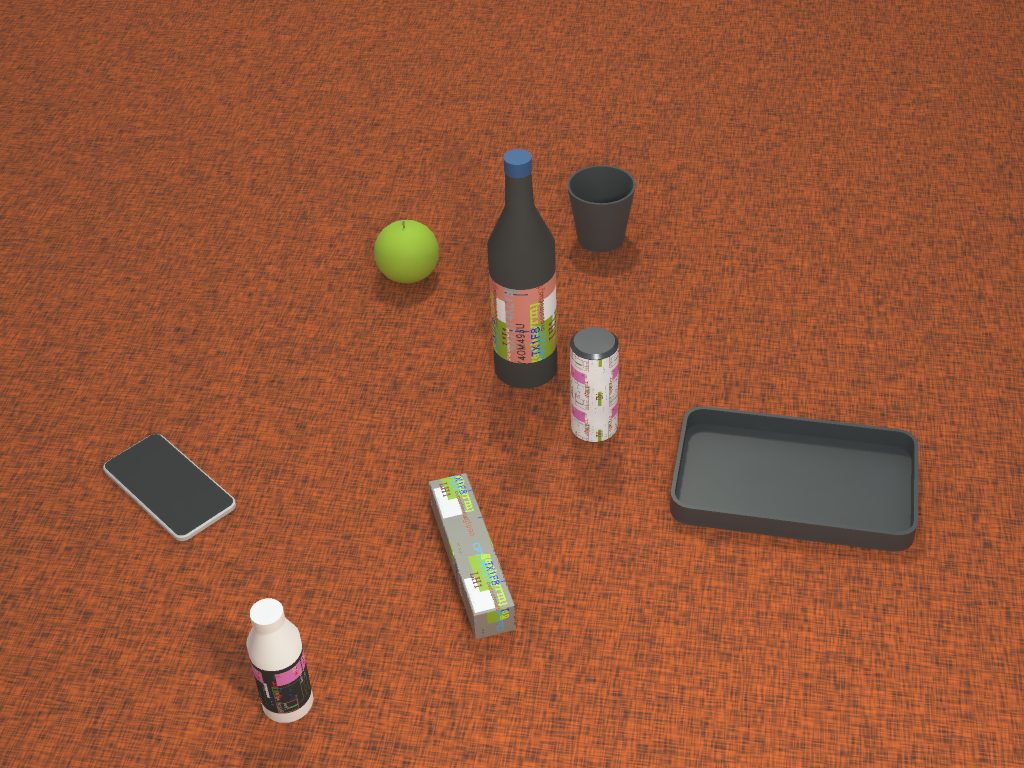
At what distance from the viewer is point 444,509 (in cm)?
152.7

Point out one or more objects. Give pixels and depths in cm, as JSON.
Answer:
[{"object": "can", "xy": [594, 384], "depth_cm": 158.1}, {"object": "bottle", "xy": [278, 663], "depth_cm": 132.3}]

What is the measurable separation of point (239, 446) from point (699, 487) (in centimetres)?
52.5

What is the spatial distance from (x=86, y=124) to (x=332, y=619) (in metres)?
1.052

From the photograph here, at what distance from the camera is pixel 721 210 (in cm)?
196.4

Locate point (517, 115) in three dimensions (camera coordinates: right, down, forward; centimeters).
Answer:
(0.8, -40.0, 215.7)

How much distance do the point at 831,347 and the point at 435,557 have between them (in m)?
0.565

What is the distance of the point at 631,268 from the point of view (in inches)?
73.96

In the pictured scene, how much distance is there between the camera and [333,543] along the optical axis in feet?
5.085

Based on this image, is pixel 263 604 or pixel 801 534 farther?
pixel 801 534

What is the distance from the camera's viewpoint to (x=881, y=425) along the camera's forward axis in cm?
165.1

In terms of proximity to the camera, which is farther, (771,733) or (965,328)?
(965,328)

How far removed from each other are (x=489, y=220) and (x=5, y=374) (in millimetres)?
655

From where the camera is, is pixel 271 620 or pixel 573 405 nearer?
pixel 271 620

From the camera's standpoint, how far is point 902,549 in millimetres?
1513

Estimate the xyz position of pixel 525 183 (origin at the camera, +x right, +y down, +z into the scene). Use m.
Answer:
(0.014, -0.214, 1.550)

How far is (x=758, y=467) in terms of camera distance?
1.605 metres

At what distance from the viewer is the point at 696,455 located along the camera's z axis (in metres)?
1.622
